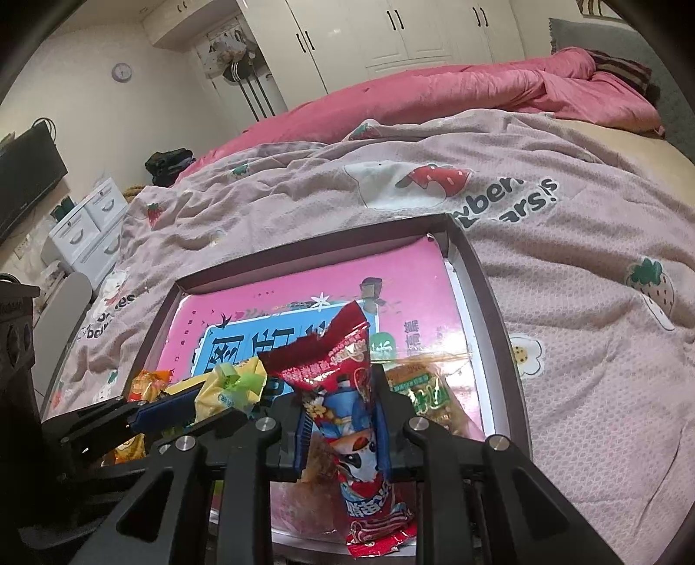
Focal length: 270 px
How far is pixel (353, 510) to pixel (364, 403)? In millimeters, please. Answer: Approximately 50 millimeters.
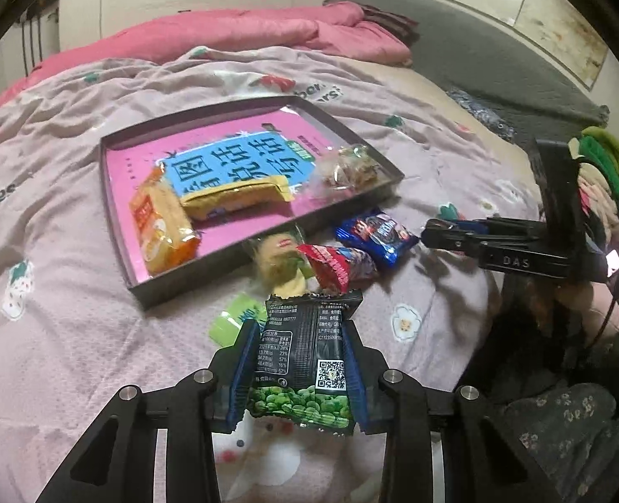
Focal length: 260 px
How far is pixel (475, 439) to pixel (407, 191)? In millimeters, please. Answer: Approximately 306 millimeters.
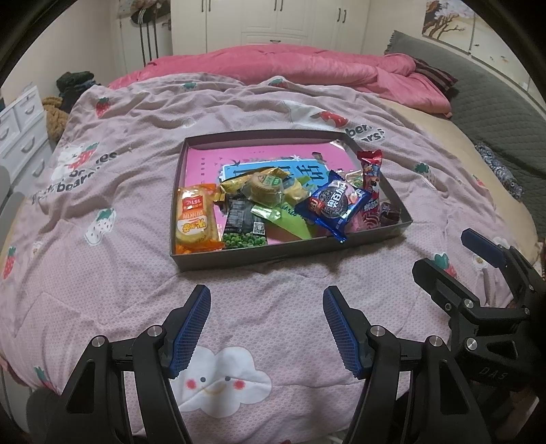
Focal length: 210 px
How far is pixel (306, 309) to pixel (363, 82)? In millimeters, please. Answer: Approximately 1024 millimeters.
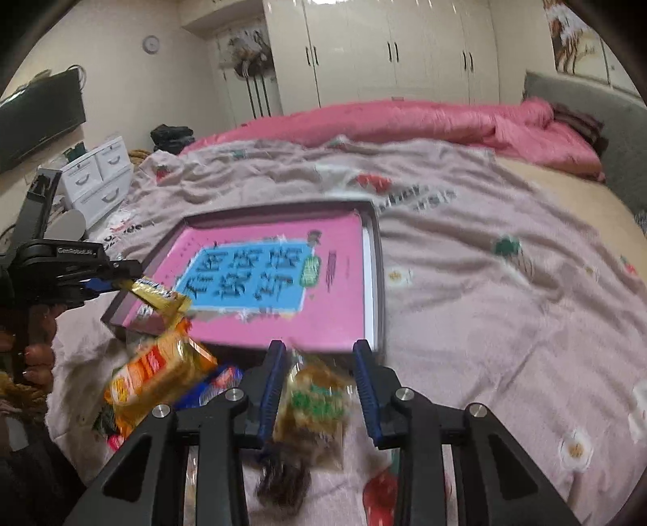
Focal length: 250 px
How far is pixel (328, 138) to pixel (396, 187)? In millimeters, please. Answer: Approximately 388 millimeters.
